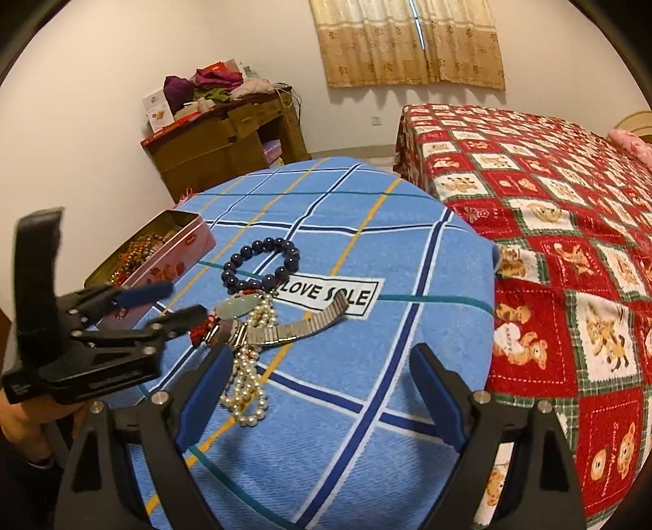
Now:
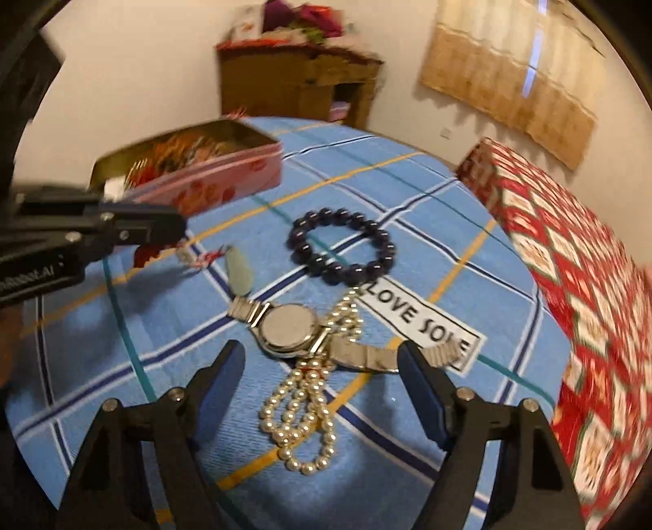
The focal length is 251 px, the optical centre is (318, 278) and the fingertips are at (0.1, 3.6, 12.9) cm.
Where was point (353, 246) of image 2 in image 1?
[269, 263]
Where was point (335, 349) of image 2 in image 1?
[251, 336]
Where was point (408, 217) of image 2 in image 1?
[310, 220]
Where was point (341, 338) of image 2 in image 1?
[259, 328]
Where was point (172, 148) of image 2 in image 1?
[132, 253]
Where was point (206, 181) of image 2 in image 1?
[160, 266]
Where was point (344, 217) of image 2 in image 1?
[259, 247]
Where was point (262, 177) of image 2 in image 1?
[198, 246]
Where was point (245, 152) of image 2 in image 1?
[177, 234]
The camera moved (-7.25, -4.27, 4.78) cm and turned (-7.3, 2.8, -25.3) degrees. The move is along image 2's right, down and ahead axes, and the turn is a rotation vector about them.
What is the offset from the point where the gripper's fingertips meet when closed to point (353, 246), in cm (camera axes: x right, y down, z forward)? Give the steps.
In image 1: (269, 263)
Lens distortion: small
Without the rotation = (269, 263) rotated by (7.3, -2.8, 25.3) degrees = (274, 208)
Parallax in x = 274 - 353 = -79 px
Pixels from centre = 274 - 318 = -44 px
Depth = (focal length * move right - pixels from centre * move ahead) / parallax = (251 * (-7.25) - (-44) * 4.78) / (-79) = (-1819.75 - (-210.32)) / (-79) = -1609.43 / (-79) = 20.4 cm
Right of the camera = (x - centre x) * depth / focal length = (353 - 318) * 20.4 / 251 = 2.8 cm
Down from the camera = (y - centre y) * depth / focal length = (246 - 278) * 20.4 / 251 = -2.6 cm
From the fingertips = (right, down, depth) - fingertips = (2.8, -2.6, 20.4) - (0.1, 3.6, 12.9) = (2.7, -6.2, 7.5) cm
Would the fingertips close on that exact spot? no
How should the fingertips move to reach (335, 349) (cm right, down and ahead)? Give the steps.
In image 1: (251, 336)
Lens distortion: small
Without the rotation = (251, 336) rotated by (7.3, -2.8, 25.3) degrees = (227, 268)
Parallax in x = 227 - 335 = -108 px
Pixels from centre = 227 - 318 = -91 px
Depth = (focal length * move right - pixels from centre * move ahead) / parallax = (251 * (-7.25) - (-91) * 4.78) / (-108) = (-1819.75 - (-434.98)) / (-108) = -1384.77 / (-108) = 12.8 cm
Right of the camera ≈ 0.9 cm
Down from the camera ≈ 3.8 cm
From the fingertips = (right, down, depth) - fingertips = (0.9, 3.8, 12.8) - (0.1, 3.6, 12.9) = (0.8, 0.2, -0.1) cm
Would the fingertips close on that exact spot? yes
